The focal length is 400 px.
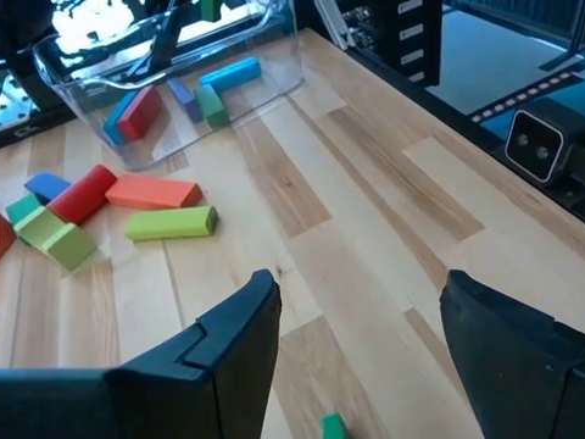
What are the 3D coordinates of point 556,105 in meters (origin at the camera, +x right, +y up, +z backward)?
(0.182, 0.079, -0.257)

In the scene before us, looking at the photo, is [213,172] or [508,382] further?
[213,172]

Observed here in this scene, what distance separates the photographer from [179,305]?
0.956 feet

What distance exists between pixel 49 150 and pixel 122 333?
32.3 cm

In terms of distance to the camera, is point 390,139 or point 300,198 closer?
point 300,198

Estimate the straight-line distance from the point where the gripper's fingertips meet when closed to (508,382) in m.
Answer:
0.045

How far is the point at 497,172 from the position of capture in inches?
11.86

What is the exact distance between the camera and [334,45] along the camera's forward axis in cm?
51.9

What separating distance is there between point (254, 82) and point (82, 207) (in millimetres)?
214

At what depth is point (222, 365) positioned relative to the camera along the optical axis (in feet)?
0.206

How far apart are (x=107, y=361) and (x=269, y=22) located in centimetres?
34.5

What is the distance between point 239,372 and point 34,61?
21.06 inches

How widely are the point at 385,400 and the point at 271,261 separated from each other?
12.9 centimetres

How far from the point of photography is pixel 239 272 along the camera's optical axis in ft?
0.981

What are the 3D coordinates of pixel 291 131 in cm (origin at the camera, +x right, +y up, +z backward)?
(0.0, 9.1, -40.8)

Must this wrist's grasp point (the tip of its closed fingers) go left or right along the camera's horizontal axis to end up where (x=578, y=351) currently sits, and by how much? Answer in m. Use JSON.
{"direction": "right", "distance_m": 0.027}

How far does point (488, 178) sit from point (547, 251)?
3.07 inches

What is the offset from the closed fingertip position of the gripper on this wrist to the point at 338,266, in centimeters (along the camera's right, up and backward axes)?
(1.4, -1.3, -17.2)

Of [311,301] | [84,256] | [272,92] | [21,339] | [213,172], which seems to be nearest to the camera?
[311,301]

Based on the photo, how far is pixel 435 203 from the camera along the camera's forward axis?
297 mm

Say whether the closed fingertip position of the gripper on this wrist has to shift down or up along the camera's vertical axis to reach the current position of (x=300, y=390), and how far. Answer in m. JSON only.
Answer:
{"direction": "down", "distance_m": 0.079}

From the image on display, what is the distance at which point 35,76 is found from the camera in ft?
1.669

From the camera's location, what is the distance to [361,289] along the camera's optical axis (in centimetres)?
26.2

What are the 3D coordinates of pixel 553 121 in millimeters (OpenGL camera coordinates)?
(173, 65, -247)

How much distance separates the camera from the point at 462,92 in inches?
70.61

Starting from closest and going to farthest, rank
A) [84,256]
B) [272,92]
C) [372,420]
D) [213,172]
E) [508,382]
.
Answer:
1. [508,382]
2. [372,420]
3. [84,256]
4. [213,172]
5. [272,92]

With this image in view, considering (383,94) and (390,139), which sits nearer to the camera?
(390,139)
